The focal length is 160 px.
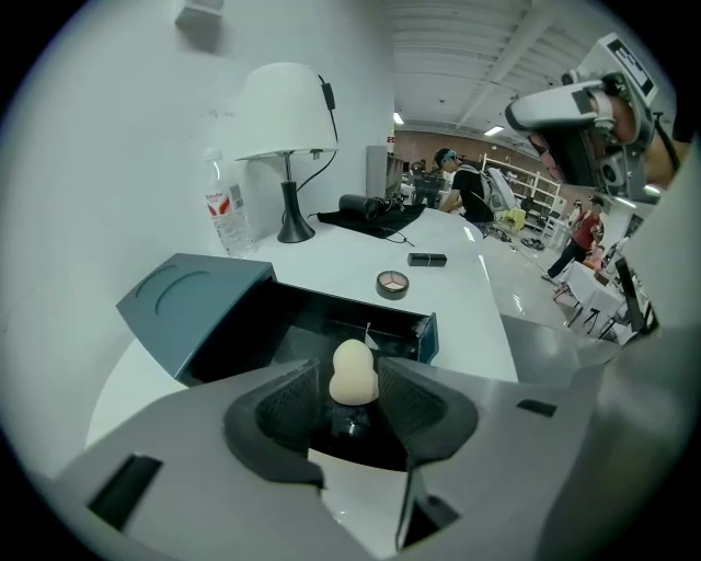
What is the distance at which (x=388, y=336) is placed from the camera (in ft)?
0.60

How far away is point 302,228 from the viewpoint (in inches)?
15.31

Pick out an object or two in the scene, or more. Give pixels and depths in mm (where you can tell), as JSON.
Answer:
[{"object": "box", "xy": [427, 334], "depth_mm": 150}, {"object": "beige egg-shaped makeup sponge", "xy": [353, 374]}]

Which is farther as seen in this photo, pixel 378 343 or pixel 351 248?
pixel 351 248

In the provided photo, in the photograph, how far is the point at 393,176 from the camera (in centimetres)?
126.0

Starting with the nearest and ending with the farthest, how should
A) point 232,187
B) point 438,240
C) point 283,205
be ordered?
point 232,187
point 438,240
point 283,205

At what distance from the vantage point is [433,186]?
2.73 metres

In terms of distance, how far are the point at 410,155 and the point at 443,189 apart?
206.8 cm

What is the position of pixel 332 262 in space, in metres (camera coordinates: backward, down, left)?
(-0.311, -0.036, 0.035)

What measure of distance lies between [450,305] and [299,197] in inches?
20.90

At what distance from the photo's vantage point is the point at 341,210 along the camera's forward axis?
512mm

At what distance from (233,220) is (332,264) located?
0.703 ft

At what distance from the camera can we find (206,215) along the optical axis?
0.26 metres

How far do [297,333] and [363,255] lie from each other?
0.20 m

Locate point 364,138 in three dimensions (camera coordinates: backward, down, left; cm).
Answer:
(-82.0, -87.2, -8.2)

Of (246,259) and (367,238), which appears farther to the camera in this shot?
(367,238)

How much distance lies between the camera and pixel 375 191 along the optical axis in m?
1.05

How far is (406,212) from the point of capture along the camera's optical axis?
0.56 m
